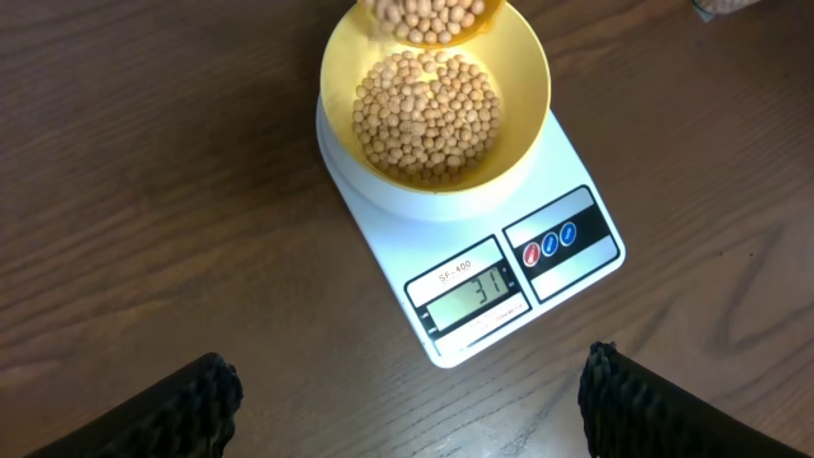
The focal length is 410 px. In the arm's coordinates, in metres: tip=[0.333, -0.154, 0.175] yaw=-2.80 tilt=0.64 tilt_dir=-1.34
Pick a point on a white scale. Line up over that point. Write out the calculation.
White scale: pixel (485, 269)
Where the gripper would land: (384, 330)
Gap right in the picture ≈ 0.062 m
Gap up in the picture ≈ 0.041 m
Picture right, in the arm's axes = (cos(yaw), sin(yaw)) = (cos(-2.80), sin(-2.80)) = (-0.942, -0.335)
Picture up, in the arm's axes = (-sin(yaw), cos(yaw)) = (0.335, -0.942)
Move = gap right × picture right + gap up × picture up = 0.062 × (-0.942, -0.335) + 0.041 × (0.335, -0.942) = (-0.045, -0.059) m
Target = tip + move = (0.333, -0.154) + (-0.045, -0.059) = (0.288, -0.213) m
Distance to move = √((-0.045)² + (-0.059)²) = 0.074 m
Lined up before the move (within 0.02 m)? 0.074 ≥ 0.02, so no
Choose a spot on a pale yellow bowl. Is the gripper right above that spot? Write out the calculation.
Pale yellow bowl: pixel (506, 52)
Where the gripper would land: (384, 330)
Gap right in the picture ≈ 0.064 m
Gap up in the picture ≈ 0.160 m
Picture right, in the arm's axes = (cos(yaw), sin(yaw)) = (cos(-2.80), sin(-2.80)) = (-0.942, -0.335)
Picture up, in the arm's axes = (-sin(yaw), cos(yaw)) = (0.335, -0.942)
Move = gap right × picture right + gap up × picture up = 0.064 × (-0.942, -0.335) + 0.160 × (0.335, -0.942) = (-0.007, -0.172) m
Target = tip + move = (0.333, -0.154) + (-0.007, -0.172) = (0.326, -0.326) m
Distance to move = √((-0.007)² + (-0.172)²) = 0.172 m
Lined up (within 0.02 m)? 0.172 ≥ 0.02, so no
